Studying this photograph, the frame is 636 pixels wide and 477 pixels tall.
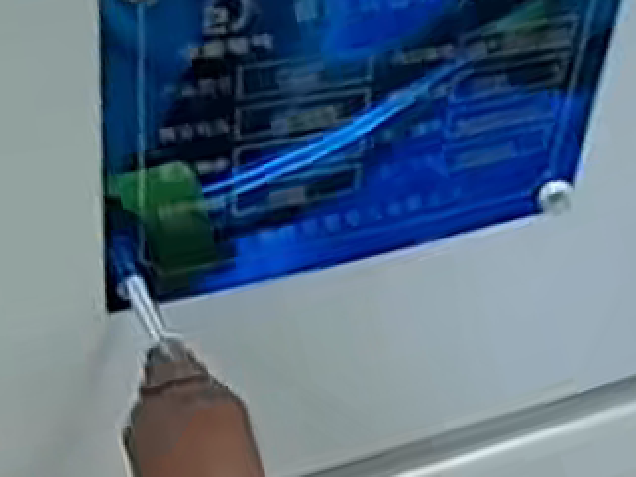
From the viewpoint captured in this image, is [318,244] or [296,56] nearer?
[296,56]

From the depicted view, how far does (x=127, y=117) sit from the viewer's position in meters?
0.215

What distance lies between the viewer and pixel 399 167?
0.245m

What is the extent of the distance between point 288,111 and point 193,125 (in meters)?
0.017

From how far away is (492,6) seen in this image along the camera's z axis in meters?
0.233

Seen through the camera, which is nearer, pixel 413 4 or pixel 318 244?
pixel 413 4

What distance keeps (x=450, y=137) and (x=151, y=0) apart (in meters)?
0.068

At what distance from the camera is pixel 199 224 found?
0.764ft

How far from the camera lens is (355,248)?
256 mm

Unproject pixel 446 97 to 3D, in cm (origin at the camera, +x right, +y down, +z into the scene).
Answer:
(2.4, -2.6, 24.0)

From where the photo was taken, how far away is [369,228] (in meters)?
0.253

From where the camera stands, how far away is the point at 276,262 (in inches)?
9.63

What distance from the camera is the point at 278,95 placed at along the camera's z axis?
224 mm

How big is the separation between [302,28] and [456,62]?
0.109 feet

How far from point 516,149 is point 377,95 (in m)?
0.038

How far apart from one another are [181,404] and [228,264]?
0.033 metres

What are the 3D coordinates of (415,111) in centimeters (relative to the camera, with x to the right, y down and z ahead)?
(1.8, -2.3, 23.9)

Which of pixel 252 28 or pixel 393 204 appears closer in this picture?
pixel 252 28

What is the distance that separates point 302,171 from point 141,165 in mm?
31

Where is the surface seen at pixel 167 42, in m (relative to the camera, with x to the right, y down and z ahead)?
(-0.024, -0.031, 0.210)

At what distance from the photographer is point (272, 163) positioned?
0.233 meters
